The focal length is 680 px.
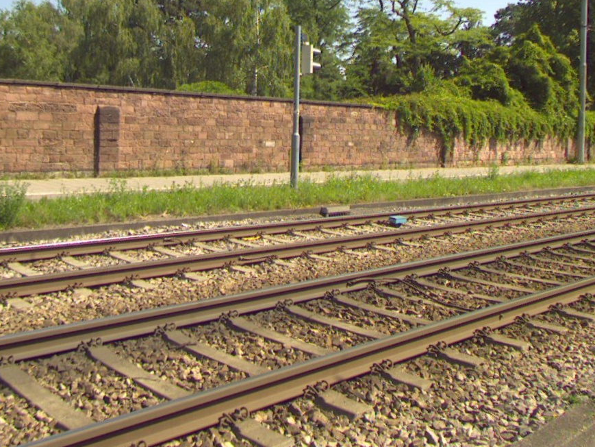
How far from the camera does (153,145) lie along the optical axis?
1653 centimetres

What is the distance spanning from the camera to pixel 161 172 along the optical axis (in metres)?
16.7

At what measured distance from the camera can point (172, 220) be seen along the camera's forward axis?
989 centimetres

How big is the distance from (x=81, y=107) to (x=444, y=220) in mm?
8242

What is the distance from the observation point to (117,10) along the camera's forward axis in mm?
45401

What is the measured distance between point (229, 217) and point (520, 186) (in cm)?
974

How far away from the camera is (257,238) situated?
980cm

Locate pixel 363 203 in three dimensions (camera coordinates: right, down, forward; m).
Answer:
(1.21, -0.38, 13.12)

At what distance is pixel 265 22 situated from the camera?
37751 millimetres

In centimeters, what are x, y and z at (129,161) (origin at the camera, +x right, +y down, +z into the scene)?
(-407, -142, 1606)

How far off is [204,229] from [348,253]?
2.00 m

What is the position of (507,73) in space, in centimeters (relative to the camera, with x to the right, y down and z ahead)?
(989, -688, 3306)

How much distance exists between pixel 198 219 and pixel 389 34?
4118 cm

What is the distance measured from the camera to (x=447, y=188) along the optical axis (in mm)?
15623

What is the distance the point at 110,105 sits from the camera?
15.5 m

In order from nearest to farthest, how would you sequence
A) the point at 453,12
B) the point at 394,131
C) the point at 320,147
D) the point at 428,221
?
the point at 428,221
the point at 320,147
the point at 394,131
the point at 453,12

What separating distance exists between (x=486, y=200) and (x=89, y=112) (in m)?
9.41

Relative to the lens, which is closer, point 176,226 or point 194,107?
point 176,226

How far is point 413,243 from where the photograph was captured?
385 inches

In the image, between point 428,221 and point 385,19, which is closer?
point 428,221

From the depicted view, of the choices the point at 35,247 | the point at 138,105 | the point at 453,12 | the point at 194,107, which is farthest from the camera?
the point at 453,12

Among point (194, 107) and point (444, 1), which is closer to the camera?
point (194, 107)

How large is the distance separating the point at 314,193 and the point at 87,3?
38.4m
